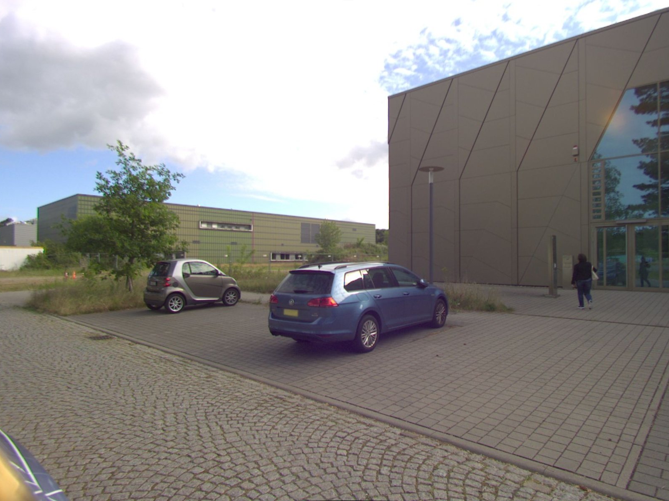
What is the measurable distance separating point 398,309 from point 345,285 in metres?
1.31

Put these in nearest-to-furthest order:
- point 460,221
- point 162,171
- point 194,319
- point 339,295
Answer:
point 339,295, point 194,319, point 162,171, point 460,221

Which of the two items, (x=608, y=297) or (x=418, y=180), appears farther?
(x=418, y=180)

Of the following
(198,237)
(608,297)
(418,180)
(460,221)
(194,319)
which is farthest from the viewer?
(198,237)

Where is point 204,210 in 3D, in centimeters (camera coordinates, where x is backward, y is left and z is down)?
(-7351, 2252, -679)

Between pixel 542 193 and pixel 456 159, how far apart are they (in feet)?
14.3

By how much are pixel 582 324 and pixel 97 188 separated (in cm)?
1618

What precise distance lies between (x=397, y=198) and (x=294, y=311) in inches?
644

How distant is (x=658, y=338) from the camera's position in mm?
7217

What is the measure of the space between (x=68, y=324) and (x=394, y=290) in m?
8.76

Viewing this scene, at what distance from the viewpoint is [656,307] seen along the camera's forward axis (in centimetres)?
1099

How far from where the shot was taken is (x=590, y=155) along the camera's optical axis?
15909 mm

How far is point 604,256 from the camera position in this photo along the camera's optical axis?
15484mm

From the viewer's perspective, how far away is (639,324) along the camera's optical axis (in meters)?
8.74

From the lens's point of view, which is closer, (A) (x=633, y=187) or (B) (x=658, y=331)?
(B) (x=658, y=331)

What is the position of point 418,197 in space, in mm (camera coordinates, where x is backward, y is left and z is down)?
(-21320, -4357, -2676)

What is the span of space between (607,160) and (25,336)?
18.7 meters

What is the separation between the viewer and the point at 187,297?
1261 centimetres

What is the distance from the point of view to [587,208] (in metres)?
15.9

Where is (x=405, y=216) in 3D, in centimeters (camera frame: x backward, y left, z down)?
(-2180, -378, -171)

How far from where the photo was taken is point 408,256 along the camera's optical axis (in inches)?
855

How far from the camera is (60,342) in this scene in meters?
8.24

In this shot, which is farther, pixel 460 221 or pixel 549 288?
pixel 460 221
